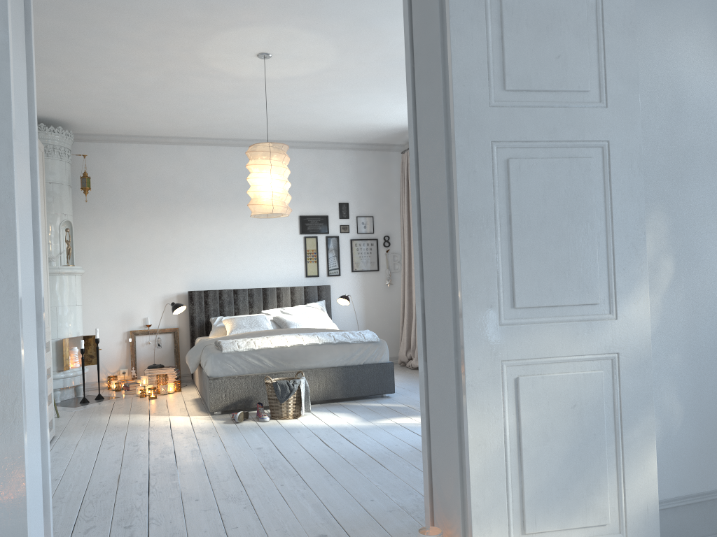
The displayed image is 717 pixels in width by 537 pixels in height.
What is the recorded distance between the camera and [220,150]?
7353mm

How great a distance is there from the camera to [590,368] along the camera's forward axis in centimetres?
208

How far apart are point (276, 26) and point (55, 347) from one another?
3860 mm

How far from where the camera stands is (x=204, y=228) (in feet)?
23.9

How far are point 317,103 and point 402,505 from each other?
425 centimetres

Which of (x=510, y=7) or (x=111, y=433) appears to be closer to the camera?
(x=510, y=7)

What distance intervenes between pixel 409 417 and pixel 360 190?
3834mm

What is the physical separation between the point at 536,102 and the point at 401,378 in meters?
4.95

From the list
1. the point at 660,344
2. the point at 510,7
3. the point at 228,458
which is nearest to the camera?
the point at 510,7

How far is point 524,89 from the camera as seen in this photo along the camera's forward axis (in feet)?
6.72

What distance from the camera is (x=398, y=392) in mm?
5865

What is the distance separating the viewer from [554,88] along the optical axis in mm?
2068

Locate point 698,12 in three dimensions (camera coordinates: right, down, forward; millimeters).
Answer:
(1336, -1050, 2439)

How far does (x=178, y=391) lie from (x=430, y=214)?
496 centimetres

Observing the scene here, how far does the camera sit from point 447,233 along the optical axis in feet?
6.84

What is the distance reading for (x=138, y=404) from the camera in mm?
5826

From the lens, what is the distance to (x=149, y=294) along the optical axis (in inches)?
278

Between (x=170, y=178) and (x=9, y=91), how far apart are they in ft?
18.9

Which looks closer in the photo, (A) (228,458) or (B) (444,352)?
(B) (444,352)

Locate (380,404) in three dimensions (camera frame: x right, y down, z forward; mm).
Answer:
(189, 1071, 5328)

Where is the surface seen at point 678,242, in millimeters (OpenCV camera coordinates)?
(1227, -142, 2383)

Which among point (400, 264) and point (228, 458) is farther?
point (400, 264)

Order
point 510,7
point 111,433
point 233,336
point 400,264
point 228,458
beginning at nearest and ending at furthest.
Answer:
1. point 510,7
2. point 228,458
3. point 111,433
4. point 233,336
5. point 400,264
